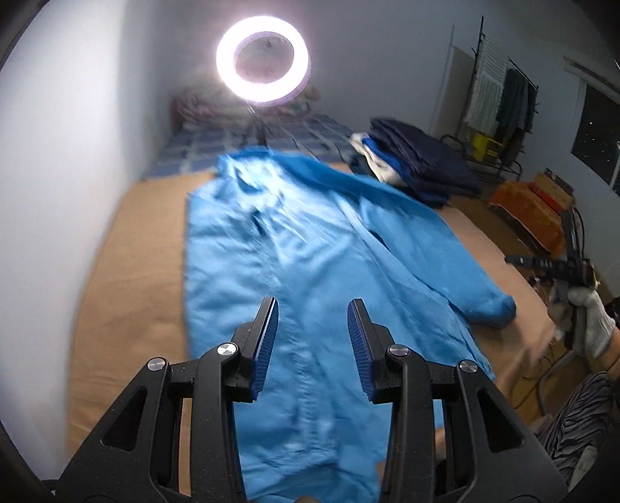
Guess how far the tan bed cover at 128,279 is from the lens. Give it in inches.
Approximately 12.5 inches
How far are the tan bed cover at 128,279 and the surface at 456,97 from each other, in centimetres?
Approximately 261.7 centimetres
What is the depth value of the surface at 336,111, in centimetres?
Approximately 151.8 centimetres
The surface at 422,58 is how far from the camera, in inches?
Approximately 52.8 inches
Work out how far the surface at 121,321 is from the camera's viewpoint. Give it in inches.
Approximately 10.2 inches
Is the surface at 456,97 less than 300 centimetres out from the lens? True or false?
True
